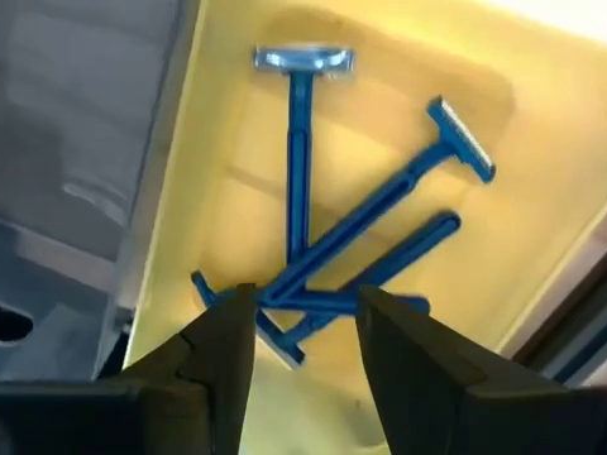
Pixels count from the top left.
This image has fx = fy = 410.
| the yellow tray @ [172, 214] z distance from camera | 20.1 centimeters. |
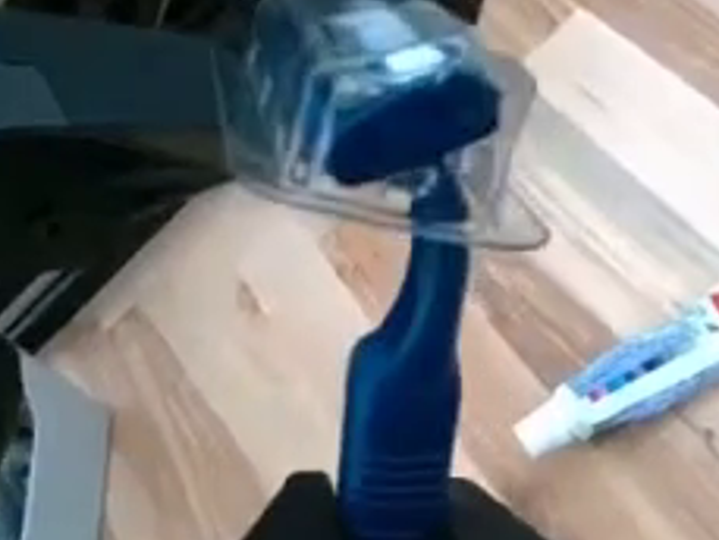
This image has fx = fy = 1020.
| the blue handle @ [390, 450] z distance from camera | 9.0 centimeters. |
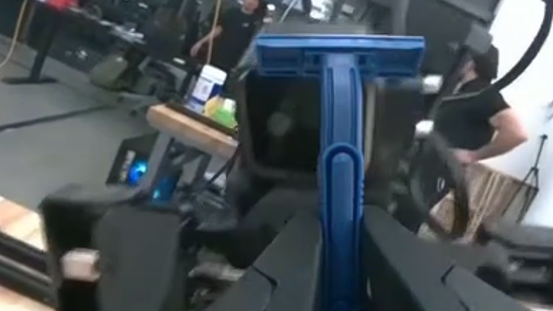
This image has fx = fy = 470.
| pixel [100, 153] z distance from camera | 369.5 centimeters. |
